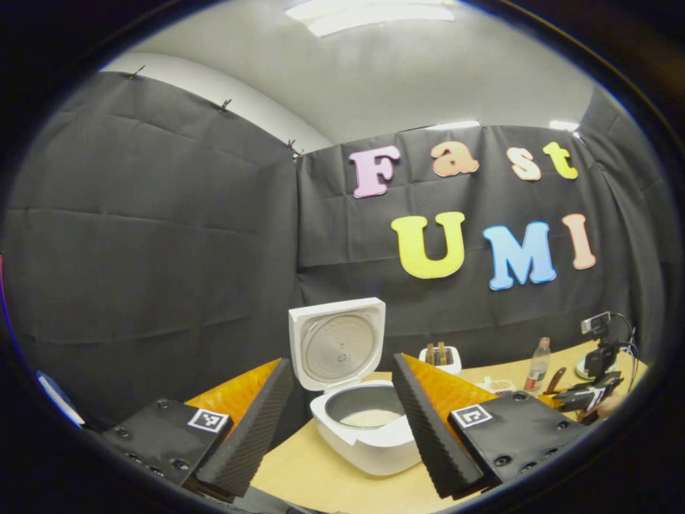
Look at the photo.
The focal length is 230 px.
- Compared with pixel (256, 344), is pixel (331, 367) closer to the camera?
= Yes.
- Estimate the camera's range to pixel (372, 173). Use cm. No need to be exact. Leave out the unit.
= 117
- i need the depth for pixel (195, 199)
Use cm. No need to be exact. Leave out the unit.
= 72
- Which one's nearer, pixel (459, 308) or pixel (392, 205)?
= pixel (459, 308)
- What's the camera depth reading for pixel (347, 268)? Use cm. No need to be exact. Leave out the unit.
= 112
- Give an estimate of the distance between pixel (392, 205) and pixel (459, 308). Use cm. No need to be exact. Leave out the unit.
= 65
